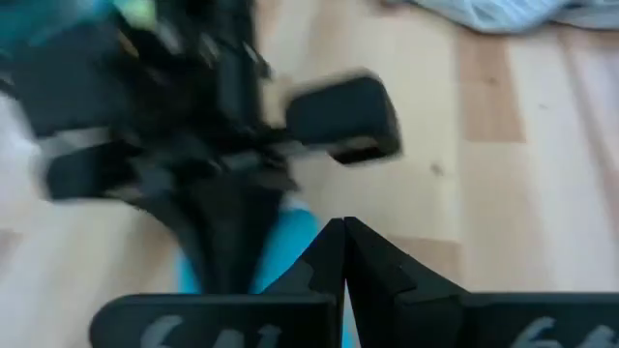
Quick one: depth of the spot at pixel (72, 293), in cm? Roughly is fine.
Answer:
20 centimeters
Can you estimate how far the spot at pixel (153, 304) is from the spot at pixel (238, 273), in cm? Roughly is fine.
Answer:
11 centimeters
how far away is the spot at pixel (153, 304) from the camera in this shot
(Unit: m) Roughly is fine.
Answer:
0.03 meters
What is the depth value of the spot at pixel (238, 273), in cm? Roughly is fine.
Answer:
14 centimeters
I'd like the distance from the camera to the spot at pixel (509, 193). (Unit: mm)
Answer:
186 millimeters
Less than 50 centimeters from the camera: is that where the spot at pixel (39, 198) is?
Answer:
yes
